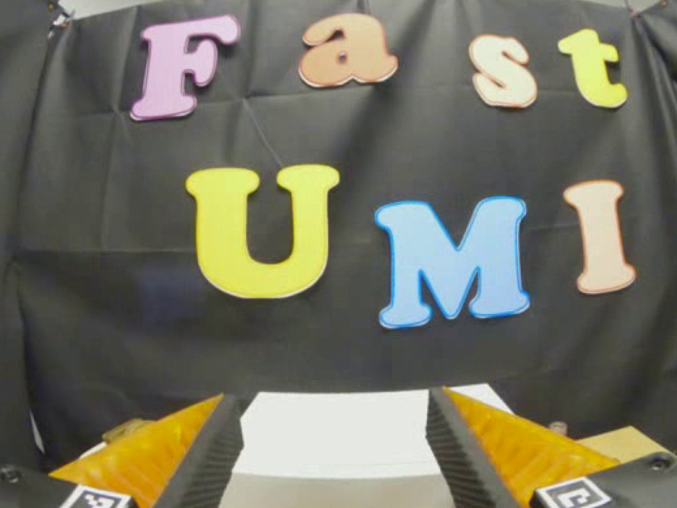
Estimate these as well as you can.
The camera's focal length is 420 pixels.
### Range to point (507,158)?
~97.1 centimetres

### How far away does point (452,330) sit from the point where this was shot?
~93.9 centimetres

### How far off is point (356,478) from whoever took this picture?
~47.0 centimetres

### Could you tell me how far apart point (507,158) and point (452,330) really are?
~50.3 centimetres

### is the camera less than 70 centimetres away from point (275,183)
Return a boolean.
false

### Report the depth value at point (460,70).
~100.0 centimetres

